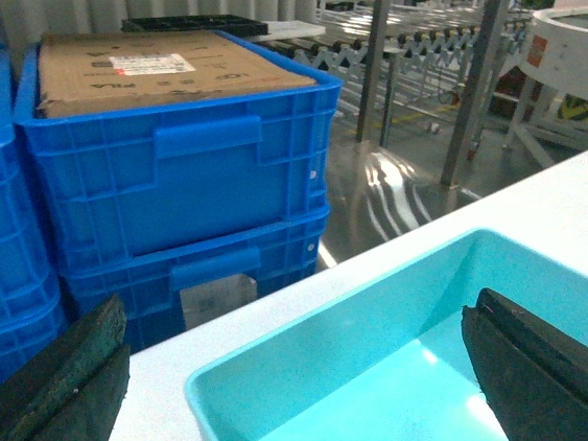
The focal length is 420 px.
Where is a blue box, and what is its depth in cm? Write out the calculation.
Location: (141, 181)
Opposite edges: (34, 164), (328, 138)
Size in pixels = √((328 − 34)² + (164 − 138)²) = 295 px
Physical size ≈ 29.9 cm
Distance = focal length × physical size / size in pixels = 420 × 29.9 / 295 = 42.6 cm
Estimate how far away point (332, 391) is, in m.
0.355
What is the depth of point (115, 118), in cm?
36.2
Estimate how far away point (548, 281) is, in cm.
35.8
